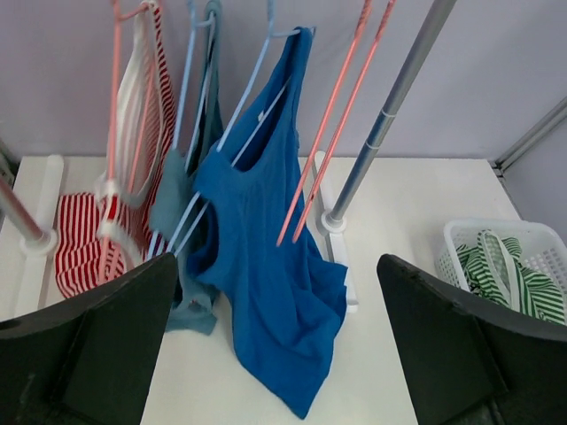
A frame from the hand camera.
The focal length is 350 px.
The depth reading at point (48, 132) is 0.625 metres.
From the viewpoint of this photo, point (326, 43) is 0.564 metres away.
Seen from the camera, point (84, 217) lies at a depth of 0.609 metres.
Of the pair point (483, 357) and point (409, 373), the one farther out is point (409, 373).
